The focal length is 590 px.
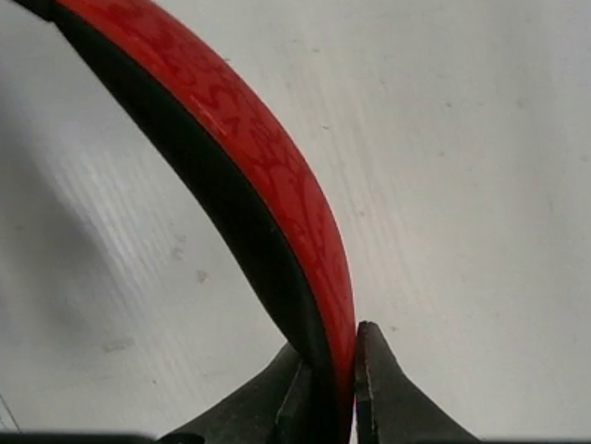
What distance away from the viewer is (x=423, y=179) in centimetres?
28.5

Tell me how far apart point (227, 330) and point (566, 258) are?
0.600 ft

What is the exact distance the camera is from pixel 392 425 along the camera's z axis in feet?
0.277

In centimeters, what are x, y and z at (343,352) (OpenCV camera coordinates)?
(0.9, 2.6, 11.3)

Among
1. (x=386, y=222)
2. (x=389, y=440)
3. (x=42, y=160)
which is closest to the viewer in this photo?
(x=389, y=440)

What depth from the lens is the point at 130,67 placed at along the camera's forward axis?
106 mm

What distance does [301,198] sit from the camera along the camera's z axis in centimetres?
11.3

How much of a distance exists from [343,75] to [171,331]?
0.145 metres

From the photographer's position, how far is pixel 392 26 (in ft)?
0.894

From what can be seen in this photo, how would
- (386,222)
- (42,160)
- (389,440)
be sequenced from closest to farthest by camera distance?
(389,440)
(42,160)
(386,222)

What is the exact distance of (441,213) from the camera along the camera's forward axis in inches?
11.38

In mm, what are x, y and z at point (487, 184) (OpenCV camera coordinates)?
(97, -19, 289)

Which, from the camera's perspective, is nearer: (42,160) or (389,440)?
(389,440)

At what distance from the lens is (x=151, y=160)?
0.889 feet

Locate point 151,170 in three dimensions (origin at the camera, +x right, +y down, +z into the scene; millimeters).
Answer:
(-64, -22, 272)

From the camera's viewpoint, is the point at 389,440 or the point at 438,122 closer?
the point at 389,440

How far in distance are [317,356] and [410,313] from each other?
0.195 metres

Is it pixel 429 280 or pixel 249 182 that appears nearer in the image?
pixel 249 182

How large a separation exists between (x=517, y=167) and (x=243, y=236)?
0.721 ft

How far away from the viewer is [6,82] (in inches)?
10.24

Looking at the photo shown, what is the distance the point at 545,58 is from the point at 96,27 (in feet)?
0.797

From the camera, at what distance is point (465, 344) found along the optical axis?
0.302m

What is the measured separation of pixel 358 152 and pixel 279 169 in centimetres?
17.2
